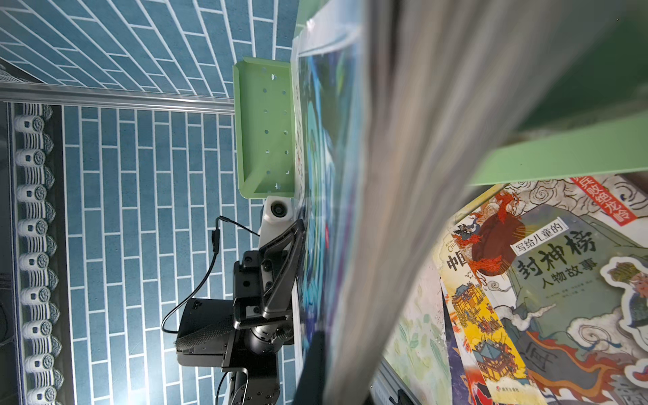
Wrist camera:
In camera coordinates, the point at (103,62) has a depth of 48.6 cm.
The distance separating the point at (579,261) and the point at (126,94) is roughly 92.8 cm.
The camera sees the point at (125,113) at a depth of 61.8 cm.
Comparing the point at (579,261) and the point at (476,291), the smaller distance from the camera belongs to the point at (579,261).
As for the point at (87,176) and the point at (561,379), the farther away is the point at (87,176).
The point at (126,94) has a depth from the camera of 59.8 cm.
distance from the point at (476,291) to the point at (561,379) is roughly 11.2 cm
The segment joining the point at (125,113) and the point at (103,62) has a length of 15.7 cm.
